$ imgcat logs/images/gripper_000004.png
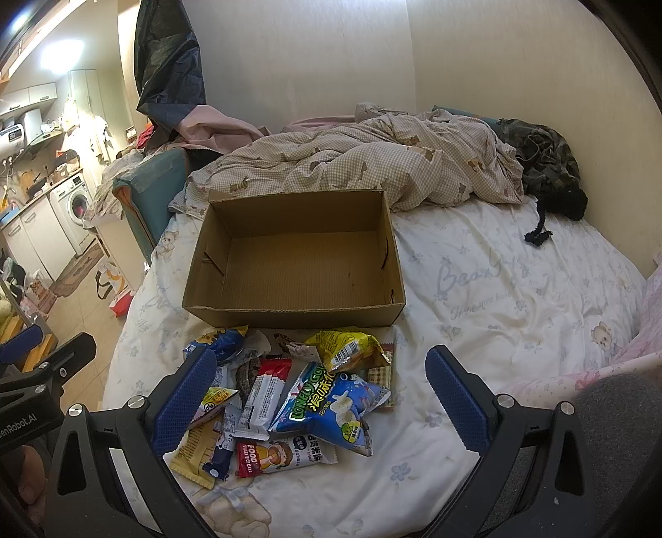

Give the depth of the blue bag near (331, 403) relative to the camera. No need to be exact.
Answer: About 217 millimetres.
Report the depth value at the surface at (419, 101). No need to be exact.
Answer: About 1432 millimetres.
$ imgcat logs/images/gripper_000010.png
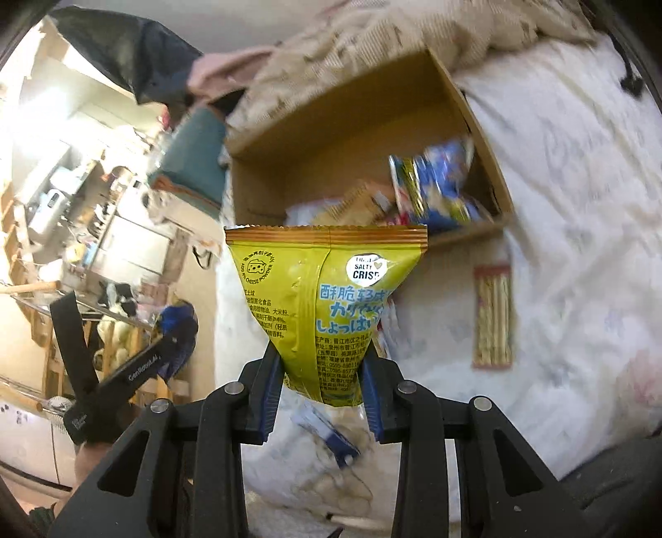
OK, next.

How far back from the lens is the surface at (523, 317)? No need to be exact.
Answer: About 160 millimetres.
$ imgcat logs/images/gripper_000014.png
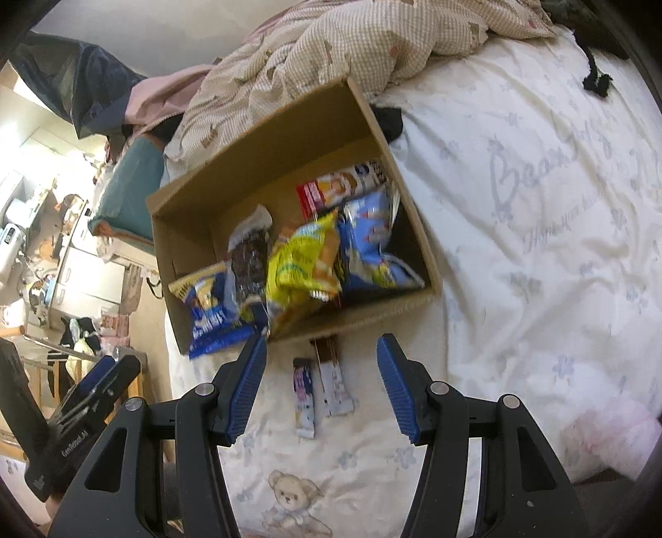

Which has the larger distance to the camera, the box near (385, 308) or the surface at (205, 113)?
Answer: The surface at (205, 113).
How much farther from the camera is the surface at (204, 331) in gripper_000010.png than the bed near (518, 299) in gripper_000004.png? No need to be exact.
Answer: 1081 millimetres.
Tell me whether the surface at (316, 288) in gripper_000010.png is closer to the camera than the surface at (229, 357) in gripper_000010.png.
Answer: Yes.
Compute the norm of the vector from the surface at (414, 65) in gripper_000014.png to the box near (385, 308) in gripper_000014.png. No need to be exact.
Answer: About 373 millimetres.
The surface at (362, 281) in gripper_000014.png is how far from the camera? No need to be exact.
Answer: About 203 millimetres.
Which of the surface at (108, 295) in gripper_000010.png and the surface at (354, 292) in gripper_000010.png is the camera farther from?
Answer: The surface at (108, 295) in gripper_000010.png.
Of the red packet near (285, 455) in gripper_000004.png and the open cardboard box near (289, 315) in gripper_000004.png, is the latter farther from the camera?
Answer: Yes.
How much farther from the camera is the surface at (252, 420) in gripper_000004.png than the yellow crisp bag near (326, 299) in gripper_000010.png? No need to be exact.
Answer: 142 millimetres.
